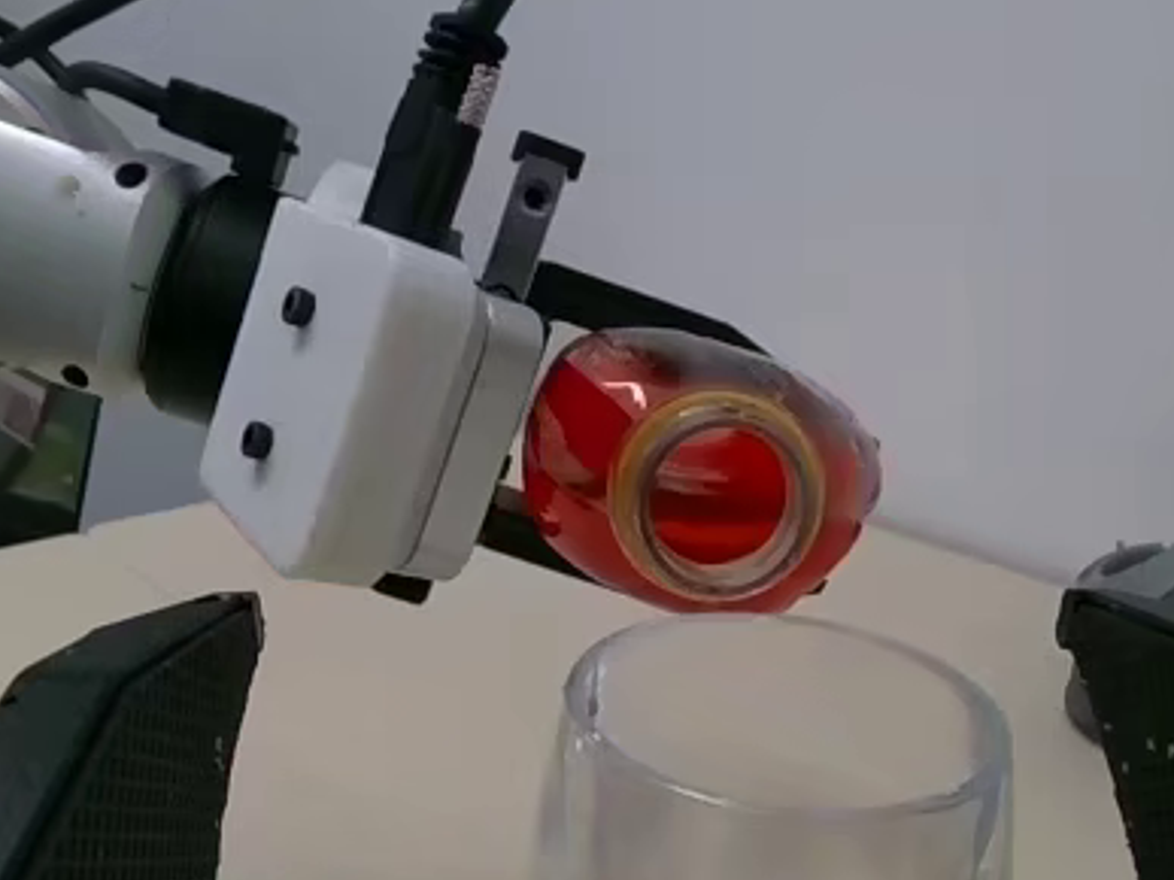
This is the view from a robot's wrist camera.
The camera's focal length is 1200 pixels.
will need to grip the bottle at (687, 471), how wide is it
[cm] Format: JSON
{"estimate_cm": 5.7}

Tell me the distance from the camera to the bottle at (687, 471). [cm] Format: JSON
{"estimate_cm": 18.7}

